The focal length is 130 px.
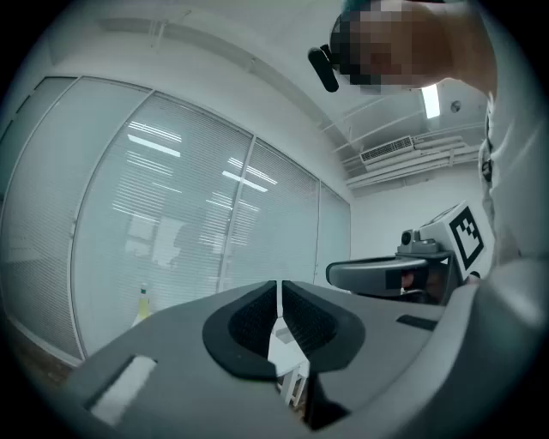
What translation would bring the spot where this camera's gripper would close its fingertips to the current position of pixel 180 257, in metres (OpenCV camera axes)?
(-0.650, 0.209, 0.628)

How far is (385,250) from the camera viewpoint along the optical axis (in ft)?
5.93

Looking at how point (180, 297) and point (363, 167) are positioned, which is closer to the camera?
point (180, 297)

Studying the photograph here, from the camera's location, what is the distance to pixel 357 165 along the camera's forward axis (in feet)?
7.76

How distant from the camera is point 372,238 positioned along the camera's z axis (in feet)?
6.60

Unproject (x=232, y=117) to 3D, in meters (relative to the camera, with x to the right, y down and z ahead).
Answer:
(-0.437, -1.035, 1.078)

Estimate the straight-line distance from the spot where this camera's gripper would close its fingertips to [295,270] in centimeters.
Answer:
132.6

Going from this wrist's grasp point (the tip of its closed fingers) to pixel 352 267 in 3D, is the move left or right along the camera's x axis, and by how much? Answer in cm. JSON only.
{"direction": "right", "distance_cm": 5.5}

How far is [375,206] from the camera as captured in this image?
2.14 meters

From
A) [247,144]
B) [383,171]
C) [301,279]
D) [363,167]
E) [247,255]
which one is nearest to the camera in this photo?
[247,255]

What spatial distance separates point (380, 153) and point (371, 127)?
1.657ft

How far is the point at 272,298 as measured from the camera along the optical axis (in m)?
0.09

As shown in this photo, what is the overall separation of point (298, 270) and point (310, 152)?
5.361 ft

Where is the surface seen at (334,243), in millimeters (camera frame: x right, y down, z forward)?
(891, 380, 1840)

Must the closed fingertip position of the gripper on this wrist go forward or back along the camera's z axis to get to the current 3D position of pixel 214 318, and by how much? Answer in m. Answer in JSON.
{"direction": "back", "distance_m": 0.059}

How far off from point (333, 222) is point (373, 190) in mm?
1325

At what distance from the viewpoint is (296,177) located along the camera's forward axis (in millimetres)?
1507

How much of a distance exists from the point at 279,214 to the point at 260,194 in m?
0.28

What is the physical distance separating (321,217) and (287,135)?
1188 mm

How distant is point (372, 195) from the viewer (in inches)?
87.63

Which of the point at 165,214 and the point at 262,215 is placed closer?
the point at 165,214

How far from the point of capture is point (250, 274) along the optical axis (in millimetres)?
1027

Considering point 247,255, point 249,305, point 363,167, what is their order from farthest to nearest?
point 363,167 → point 247,255 → point 249,305

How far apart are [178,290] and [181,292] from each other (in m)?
0.03

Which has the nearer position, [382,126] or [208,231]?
[208,231]

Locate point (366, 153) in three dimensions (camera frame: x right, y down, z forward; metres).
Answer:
(1.522, -1.108, 1.776)

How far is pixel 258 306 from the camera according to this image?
0.07m
